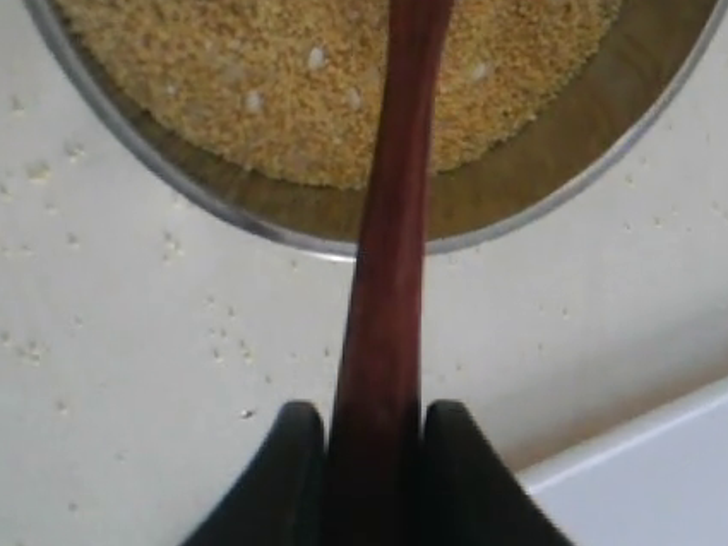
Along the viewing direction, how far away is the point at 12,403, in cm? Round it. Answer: I'd say 20 centimeters.
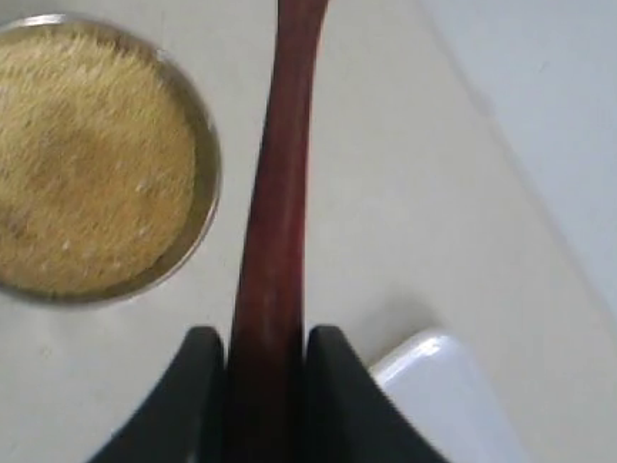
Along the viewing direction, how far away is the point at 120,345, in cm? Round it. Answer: I'd say 38 centimeters.
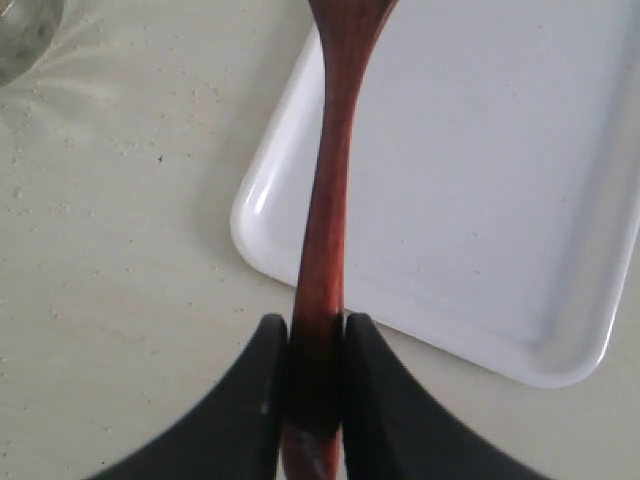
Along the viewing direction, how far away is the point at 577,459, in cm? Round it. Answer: I'd say 23 centimeters.
